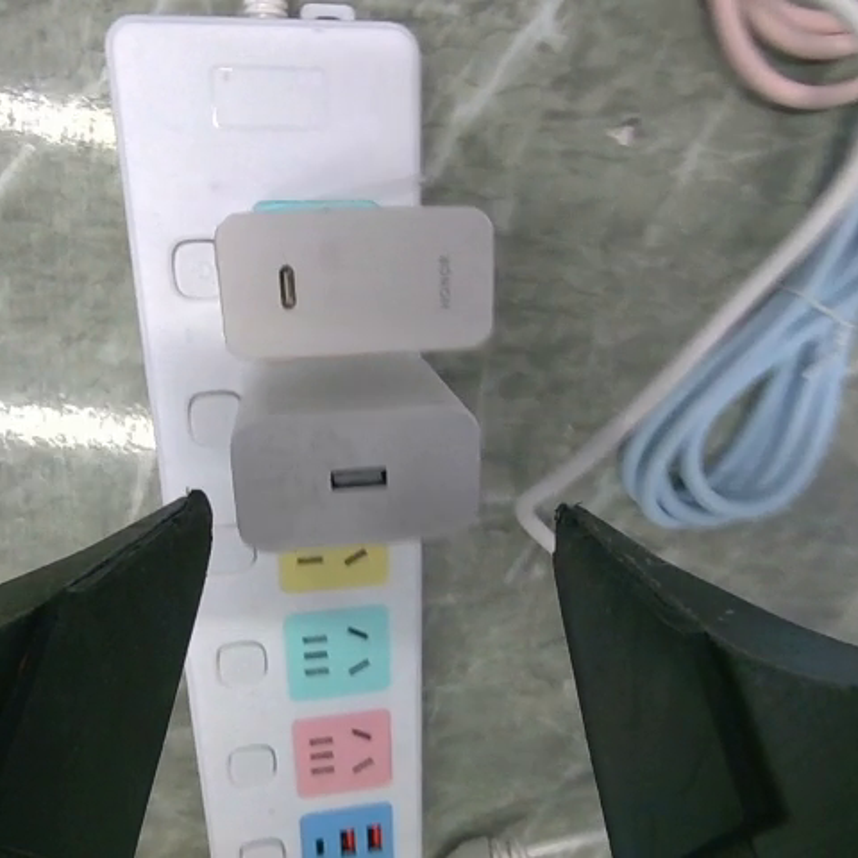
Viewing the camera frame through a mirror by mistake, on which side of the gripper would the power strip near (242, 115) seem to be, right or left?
Right

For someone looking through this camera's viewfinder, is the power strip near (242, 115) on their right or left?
Left

